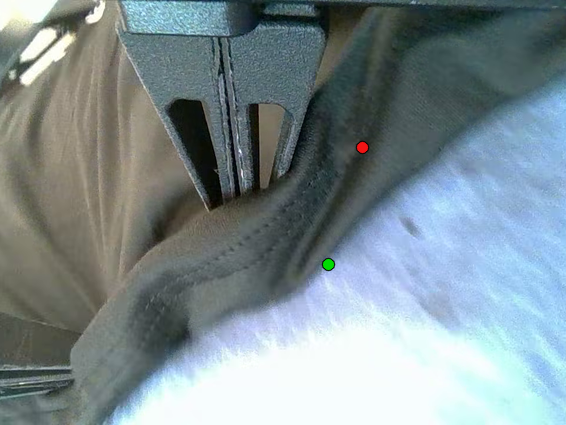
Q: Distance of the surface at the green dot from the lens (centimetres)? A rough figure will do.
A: 13 cm
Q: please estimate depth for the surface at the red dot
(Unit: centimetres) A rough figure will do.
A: 12 cm
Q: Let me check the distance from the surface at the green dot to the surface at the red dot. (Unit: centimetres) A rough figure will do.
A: 4 cm
